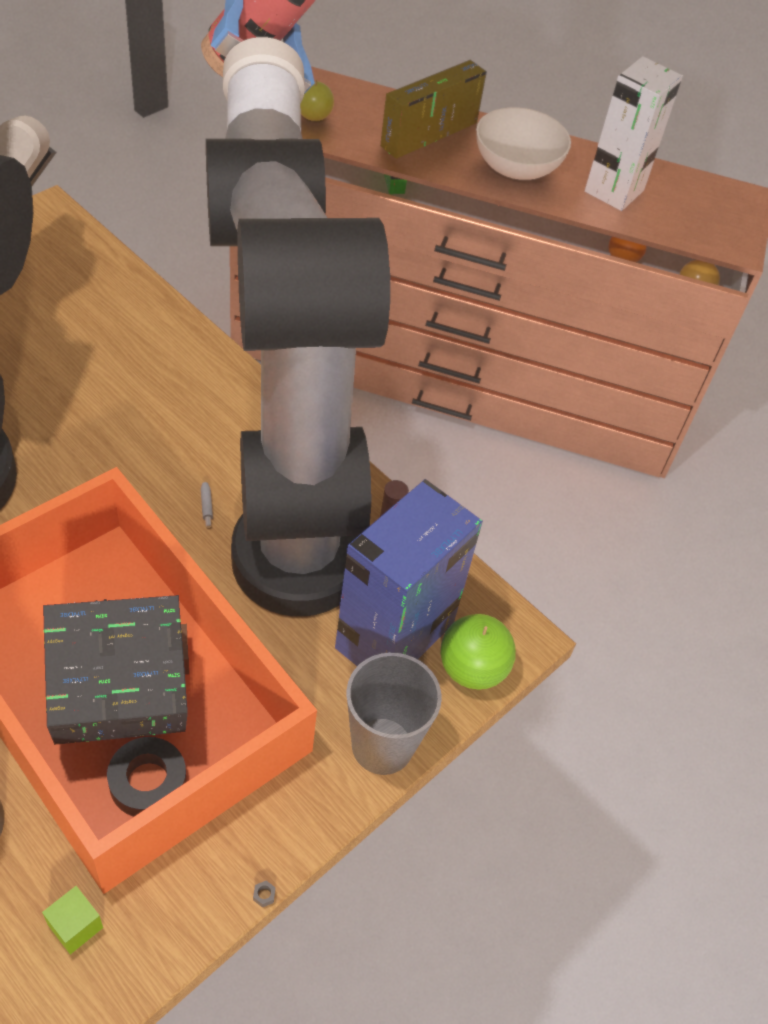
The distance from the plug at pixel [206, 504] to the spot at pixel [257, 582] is twelve centimetres.
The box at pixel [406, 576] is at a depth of eighty-eight centimetres.
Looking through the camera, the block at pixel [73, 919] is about eighty-four centimetres away.
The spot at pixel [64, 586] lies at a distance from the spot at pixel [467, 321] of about one hundred thirteen centimetres.
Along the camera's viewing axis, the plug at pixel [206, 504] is one hundred ten centimetres out.
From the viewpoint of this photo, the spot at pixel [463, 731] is ninety-nine centimetres away.
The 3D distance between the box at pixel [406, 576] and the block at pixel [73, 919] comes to thirty-five centimetres.
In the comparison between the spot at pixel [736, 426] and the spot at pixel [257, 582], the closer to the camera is the spot at pixel [257, 582].
